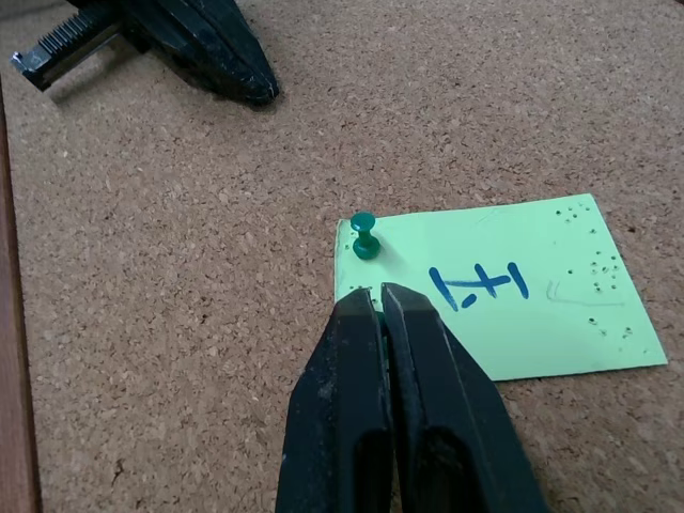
how far apart the dark green pushpin at column 363, row 236 and the spot at column 569, row 233
Report lengths in centimeters. Leave out the unit. 5.9
From where the camera stands, is the spot at column 430, row 308 or the spot at column 250, row 352 closer? spot at column 430, row 308
Quick one: depth of the spot at column 397, row 164? Report lengths in centimeters. Leave out the unit. 14.0
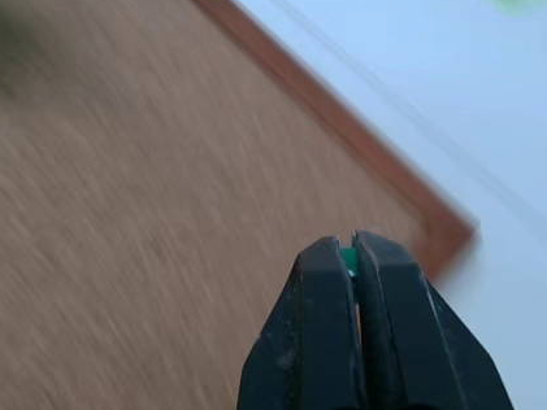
how far apart the spot at column 94, row 129 and the spot at column 329, row 156
Report lengths in centimeters. Leave out the unit. 9.3
From where the camera stands, is the spot at column 190, row 193 or the spot at column 114, row 406 closer? spot at column 114, row 406
Quick one: depth of the spot at column 94, row 129? Report lengths in centimeters. Leave out the unit. 18.6
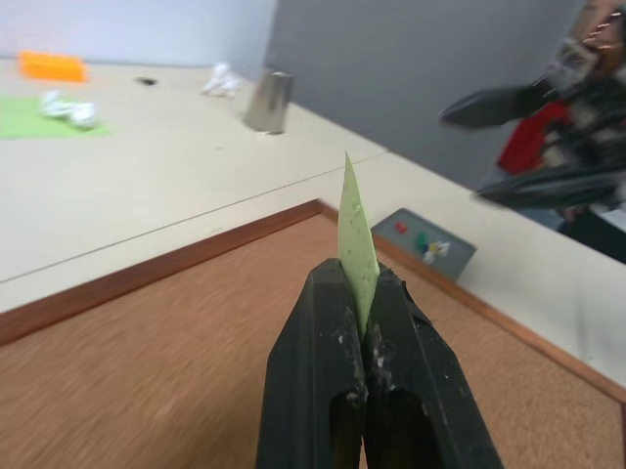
how far apart the small grey tray at column 423, row 242 and the spot at column 109, row 447
Report lengths in centimeters. Leave out the unit. 32.2
From where the camera stands, is the small grey tray at column 423, row 242 or the spot at column 604, row 111 closer? spot at column 604, row 111
Quick one: depth of the spot at column 461, row 384? Report lengths in centimeters. Leave out the unit. 6.0
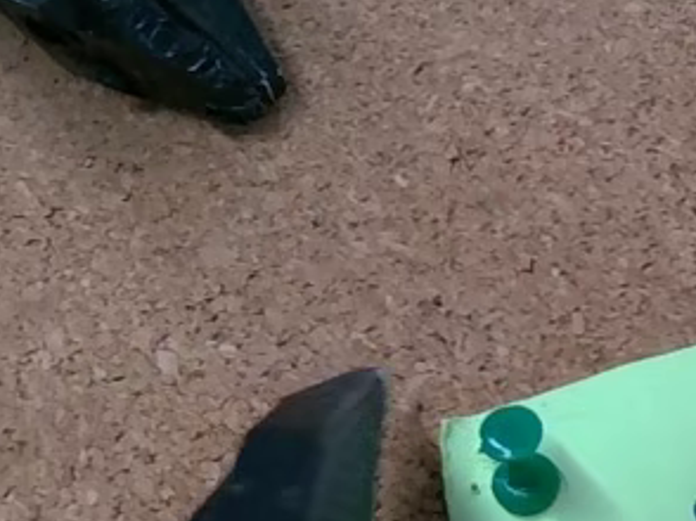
how far apart the green pushpin at column 514, row 465 and the spot at column 297, row 415
Report lengths in centimeters. Leave out the unit. 2.5
From where the camera stands, is the spot at column 147, row 439 or the green pushpin at column 514, row 465 closer? green pushpin at column 514, row 465
Quick one: depth of the spot at column 517, row 391? Report lengths in centimeters. Leave out the unit. 11.4
